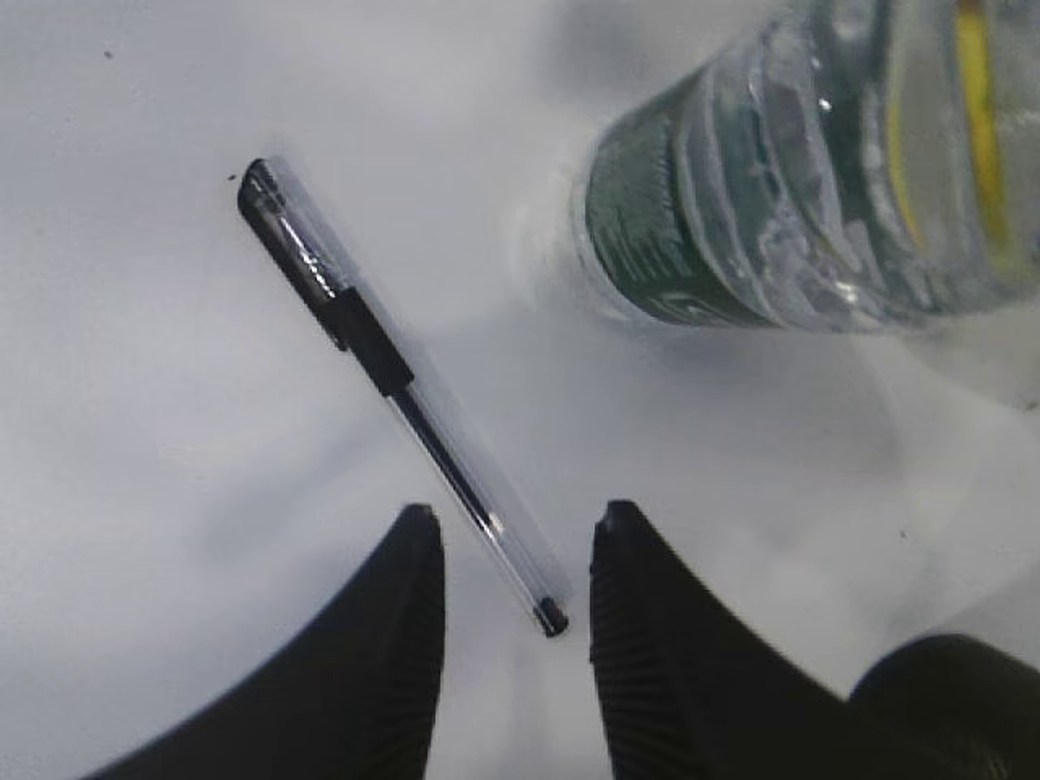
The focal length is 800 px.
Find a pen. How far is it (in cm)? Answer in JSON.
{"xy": [277, 218], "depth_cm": 21.3}
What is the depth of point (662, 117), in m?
0.164
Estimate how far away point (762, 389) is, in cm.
25.0
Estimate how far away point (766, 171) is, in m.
0.129
